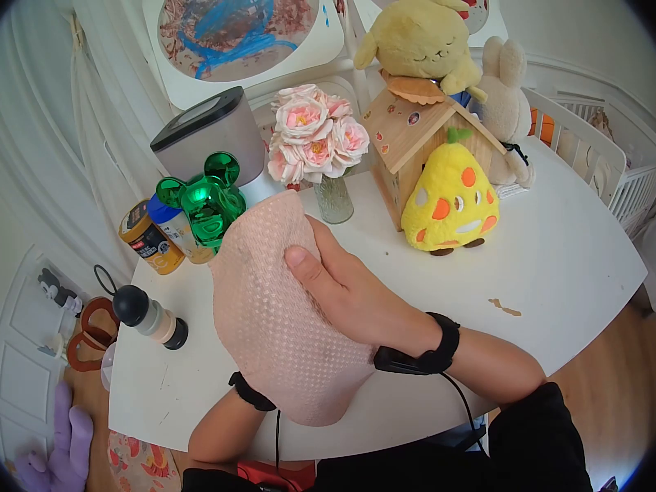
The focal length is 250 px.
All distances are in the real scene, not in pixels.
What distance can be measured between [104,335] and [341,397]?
224.6cm

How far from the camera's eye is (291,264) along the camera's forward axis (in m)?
0.21

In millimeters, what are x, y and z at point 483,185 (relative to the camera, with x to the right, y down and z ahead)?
(256, -98, 350)

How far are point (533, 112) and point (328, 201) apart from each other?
84.2 centimetres

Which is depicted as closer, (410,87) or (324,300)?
(324,300)

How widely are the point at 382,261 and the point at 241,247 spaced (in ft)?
1.06

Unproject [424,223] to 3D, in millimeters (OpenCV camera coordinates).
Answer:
(155, -36, 386)

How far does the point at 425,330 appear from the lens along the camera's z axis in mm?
202

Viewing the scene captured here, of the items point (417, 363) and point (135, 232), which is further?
point (135, 232)

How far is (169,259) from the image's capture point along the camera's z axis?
55.7cm

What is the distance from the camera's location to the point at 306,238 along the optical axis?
0.22m

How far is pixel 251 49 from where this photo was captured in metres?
0.43

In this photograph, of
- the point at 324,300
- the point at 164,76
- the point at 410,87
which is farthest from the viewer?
the point at 164,76

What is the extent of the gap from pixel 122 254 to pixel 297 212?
1.18m

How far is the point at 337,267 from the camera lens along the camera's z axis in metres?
0.22

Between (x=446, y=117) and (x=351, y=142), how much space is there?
16.3 centimetres

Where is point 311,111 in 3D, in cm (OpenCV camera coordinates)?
(-2.5, -21.0, 35.6)

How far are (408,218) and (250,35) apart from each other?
0.54 metres

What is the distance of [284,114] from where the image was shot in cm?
35.5

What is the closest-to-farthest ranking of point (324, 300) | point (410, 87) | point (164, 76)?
point (324, 300) < point (410, 87) < point (164, 76)

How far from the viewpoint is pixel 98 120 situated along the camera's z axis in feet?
1.91

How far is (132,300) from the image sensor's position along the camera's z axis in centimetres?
34.5

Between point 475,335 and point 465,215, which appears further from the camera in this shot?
point 465,215
